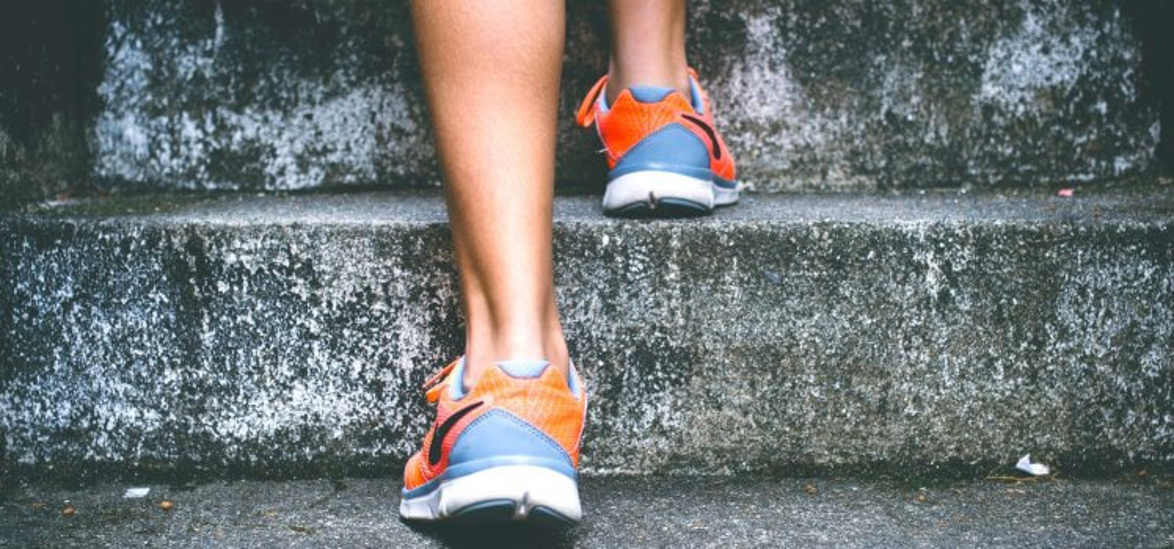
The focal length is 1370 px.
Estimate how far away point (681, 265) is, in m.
0.810
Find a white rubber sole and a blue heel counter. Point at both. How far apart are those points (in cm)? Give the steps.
White rubber sole: pixel (499, 494), depth ≈ 66.9 cm
Blue heel counter: pixel (506, 446), depth ≈ 68.2 cm
Offset in the image plane ≈ 2.2 cm
Depth offset = 68.2 - 66.9 = 1.3 cm
Distance = √(offset in the image plane² + depth offset²) = √(2.2² + 1.3²) = 2.6 cm
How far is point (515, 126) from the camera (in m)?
0.725
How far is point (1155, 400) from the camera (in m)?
0.807
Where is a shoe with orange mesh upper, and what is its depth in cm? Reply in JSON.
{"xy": [499, 446], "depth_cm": 68.2}
